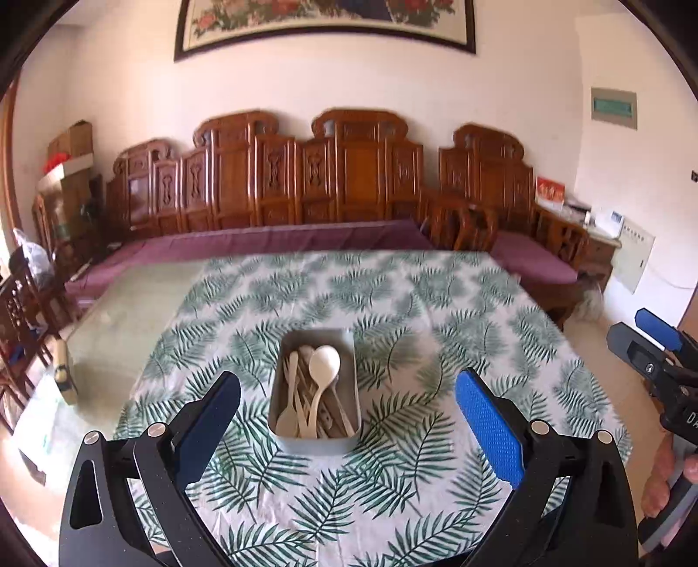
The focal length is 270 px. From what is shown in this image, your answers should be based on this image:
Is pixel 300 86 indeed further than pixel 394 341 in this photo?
Yes

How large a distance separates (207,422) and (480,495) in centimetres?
36.7

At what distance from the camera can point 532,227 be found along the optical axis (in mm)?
1413

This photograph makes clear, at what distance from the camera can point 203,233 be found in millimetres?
1343

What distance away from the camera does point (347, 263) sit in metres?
0.79

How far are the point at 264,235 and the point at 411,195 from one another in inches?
32.47

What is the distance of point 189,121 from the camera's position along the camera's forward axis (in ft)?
3.74

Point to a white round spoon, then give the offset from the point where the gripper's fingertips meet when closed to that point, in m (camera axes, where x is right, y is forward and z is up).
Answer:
[324,362], offset (-0.040, 0.300, -0.073)

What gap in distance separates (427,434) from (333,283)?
1.486ft

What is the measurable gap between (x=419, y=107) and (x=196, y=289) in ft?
4.77

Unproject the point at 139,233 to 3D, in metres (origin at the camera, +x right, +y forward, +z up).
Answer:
(-1.385, 1.341, 0.420)

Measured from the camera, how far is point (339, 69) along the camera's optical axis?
1.08 meters

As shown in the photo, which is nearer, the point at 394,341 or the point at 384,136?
the point at 394,341

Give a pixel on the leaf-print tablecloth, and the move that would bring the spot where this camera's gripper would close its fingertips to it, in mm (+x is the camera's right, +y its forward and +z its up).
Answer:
[436, 314], offset (203, 462, -6)

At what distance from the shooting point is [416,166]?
134.0 cm

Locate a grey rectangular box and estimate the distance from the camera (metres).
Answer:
[347, 349], 0.481 metres

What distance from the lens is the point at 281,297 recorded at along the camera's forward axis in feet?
2.10

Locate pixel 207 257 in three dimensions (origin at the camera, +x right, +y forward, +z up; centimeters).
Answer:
(-64.5, 109.7, 18.2)

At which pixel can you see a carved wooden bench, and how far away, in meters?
(349, 175), 1.346 meters

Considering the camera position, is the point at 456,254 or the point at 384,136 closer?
the point at 456,254

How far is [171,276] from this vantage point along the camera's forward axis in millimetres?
729
